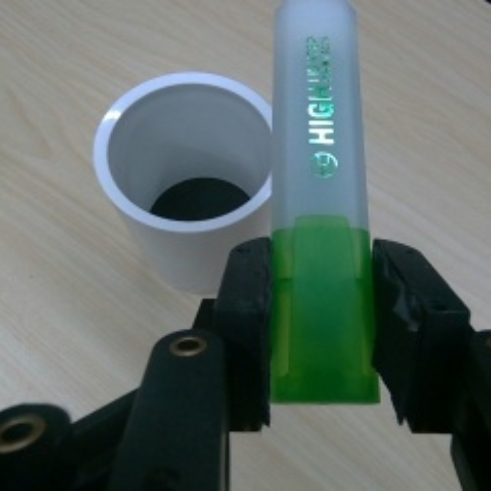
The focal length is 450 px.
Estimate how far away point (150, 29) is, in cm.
35.2
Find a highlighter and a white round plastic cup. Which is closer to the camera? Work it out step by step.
Highlighter: pixel (322, 322), depth ≈ 9.2 cm
White round plastic cup: pixel (187, 127), depth ≈ 24.7 cm
Depths: 9.2 < 24.7
Answer: highlighter
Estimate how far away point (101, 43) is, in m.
0.341
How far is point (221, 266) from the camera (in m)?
0.229
